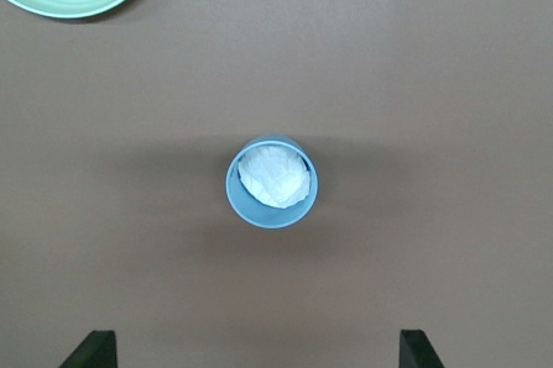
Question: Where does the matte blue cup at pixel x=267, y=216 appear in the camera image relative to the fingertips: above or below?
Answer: above

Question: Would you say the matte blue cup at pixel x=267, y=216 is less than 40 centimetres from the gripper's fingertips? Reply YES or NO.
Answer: YES

